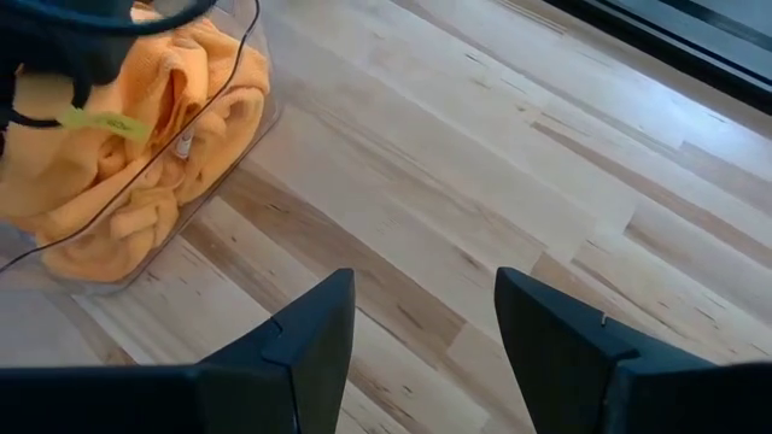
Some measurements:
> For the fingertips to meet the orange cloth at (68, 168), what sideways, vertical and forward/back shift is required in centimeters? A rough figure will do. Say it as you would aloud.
Left by twenty-one centimetres, up by zero centimetres, forward by fourteen centimetres.
